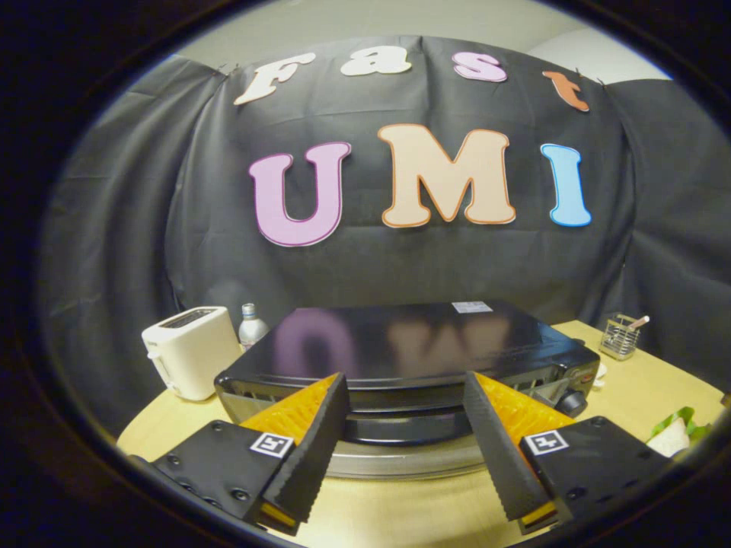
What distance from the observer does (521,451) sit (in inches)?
1.98

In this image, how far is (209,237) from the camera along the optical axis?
2.169ft

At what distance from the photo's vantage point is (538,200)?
0.53 metres

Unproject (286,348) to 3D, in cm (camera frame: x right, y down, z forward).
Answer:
(-7.6, 7.7, 21.7)

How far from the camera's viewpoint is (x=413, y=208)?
0.56 m

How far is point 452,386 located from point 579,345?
0.452ft

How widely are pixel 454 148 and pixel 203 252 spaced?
2.618 feet

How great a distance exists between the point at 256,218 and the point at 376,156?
1.211ft

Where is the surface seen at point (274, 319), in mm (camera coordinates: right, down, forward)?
(-268, 145, 680)

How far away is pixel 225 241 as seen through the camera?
0.66 m

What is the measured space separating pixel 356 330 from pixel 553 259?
0.61m

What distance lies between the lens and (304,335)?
0.814 feet

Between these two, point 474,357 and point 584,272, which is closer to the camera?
point 474,357

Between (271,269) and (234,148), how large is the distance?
1.517 ft

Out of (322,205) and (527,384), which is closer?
(527,384)

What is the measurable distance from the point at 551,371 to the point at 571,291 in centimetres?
62.8

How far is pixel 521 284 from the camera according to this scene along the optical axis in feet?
1.86

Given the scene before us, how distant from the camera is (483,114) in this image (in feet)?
1.63

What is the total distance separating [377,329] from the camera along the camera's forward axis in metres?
0.26

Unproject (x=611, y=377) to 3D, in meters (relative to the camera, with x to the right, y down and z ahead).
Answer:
(0.458, 0.229, 0.256)
